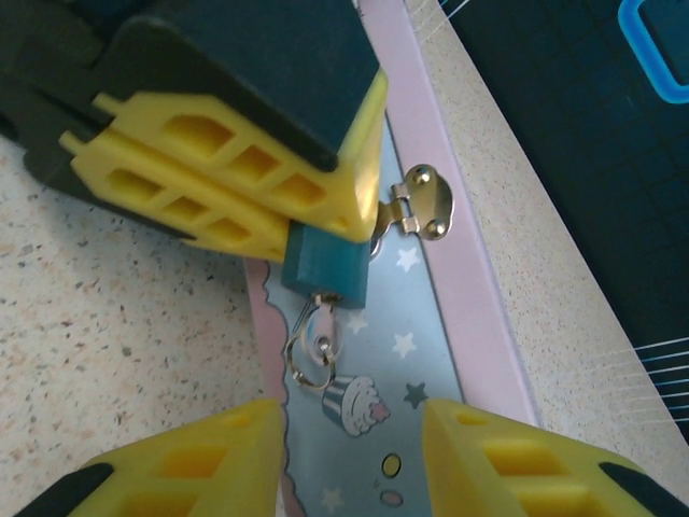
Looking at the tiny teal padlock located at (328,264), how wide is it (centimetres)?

1.5

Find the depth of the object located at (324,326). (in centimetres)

12.1

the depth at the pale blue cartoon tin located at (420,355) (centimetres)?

11.2

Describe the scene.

A black and yellow gripper holds a small teal padlock beside a metal hasp on a pale blue and pink box with cartoon prints. A metal ring hangs from the padlock, and the box rests on a speckled, light-coloured surface. Two more yellow gripper fingers reach in from the bottom of the view.

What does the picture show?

A robot gripper is holding a small teal padlock at the metal hasp of a pastel cartoon-printed box.

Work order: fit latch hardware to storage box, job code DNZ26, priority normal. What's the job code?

The job code is DNZ26.

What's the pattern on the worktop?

It is speckled with small darker flecks on a pale background.

